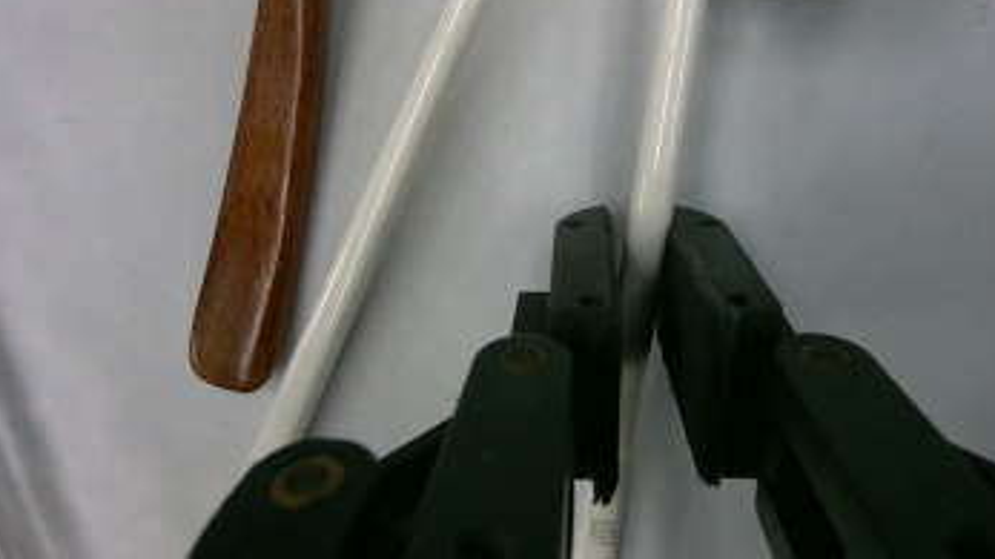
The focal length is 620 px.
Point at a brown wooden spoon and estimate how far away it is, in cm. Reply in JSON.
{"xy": [245, 302], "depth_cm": 11.5}
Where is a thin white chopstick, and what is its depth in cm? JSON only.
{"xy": [362, 245], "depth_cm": 11.6}
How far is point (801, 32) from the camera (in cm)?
10.2
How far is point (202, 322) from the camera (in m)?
0.116
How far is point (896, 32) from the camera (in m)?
0.100
